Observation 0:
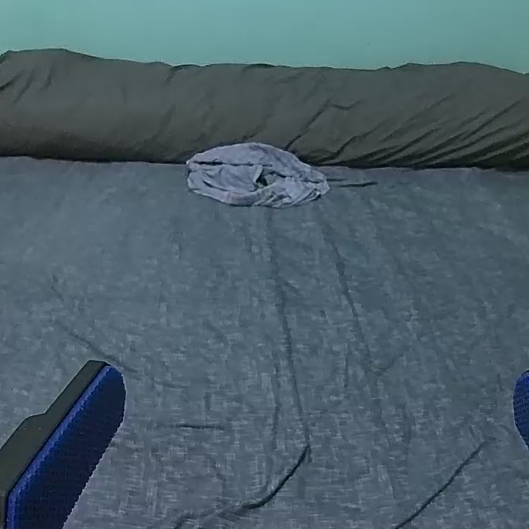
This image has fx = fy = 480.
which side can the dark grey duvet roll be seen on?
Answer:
left
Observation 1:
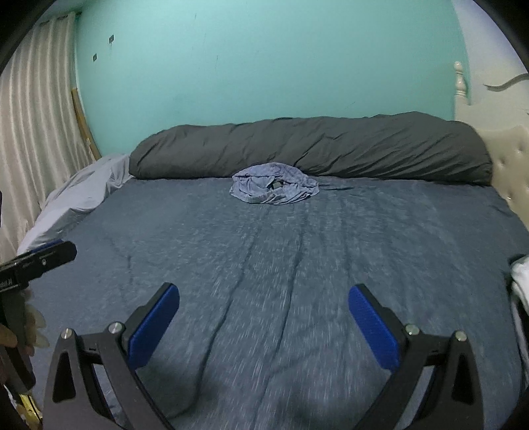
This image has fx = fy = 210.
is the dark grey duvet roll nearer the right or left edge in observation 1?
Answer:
right
